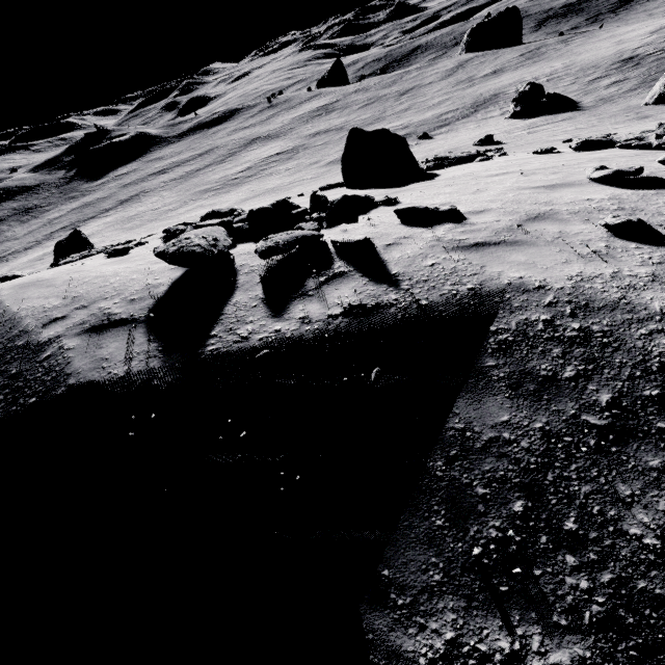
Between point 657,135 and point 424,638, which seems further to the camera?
point 657,135

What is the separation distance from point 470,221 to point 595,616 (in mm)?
5771

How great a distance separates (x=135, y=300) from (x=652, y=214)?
882 centimetres

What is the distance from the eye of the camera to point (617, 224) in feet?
16.1

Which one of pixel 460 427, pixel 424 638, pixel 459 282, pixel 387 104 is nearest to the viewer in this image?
pixel 424 638

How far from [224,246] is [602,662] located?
252 inches

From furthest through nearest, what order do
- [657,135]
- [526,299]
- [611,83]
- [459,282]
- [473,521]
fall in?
[611,83] > [657,135] > [459,282] > [526,299] > [473,521]

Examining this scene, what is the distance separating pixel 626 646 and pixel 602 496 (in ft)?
2.94

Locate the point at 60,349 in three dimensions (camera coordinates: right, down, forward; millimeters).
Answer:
(-3981, 251, 4871)

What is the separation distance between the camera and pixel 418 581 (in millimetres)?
2529

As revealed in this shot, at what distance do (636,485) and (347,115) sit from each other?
237 feet

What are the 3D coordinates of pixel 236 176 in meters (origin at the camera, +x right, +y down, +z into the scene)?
(-14.33, -23.31, 49.56)

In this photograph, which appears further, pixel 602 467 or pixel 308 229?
pixel 308 229

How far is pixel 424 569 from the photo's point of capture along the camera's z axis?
2.56 meters

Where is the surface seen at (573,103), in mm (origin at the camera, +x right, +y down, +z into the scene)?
(21861, -20823, 30219)

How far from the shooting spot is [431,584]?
2498 millimetres

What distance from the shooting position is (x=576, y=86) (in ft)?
111

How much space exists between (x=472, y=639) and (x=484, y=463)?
3.97 feet

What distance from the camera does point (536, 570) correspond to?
2398mm

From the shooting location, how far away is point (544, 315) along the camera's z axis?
3.75 meters

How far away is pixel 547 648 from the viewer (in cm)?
213

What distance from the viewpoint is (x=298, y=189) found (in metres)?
29.6

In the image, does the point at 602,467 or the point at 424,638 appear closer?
the point at 424,638
